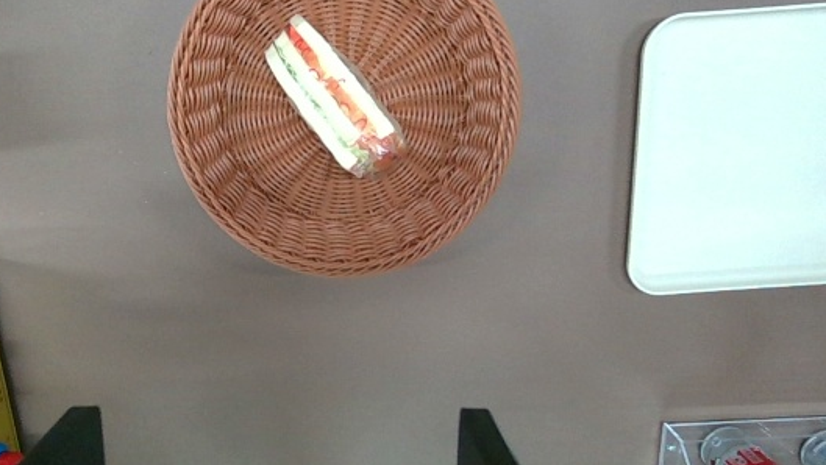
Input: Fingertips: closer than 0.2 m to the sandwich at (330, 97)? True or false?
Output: False
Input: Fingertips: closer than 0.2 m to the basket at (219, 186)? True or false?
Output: False
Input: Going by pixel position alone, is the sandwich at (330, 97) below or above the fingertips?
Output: Above
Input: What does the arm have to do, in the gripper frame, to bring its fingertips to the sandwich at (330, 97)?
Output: Right by 0.014 m, up by 0.097 m and forward by 0.318 m
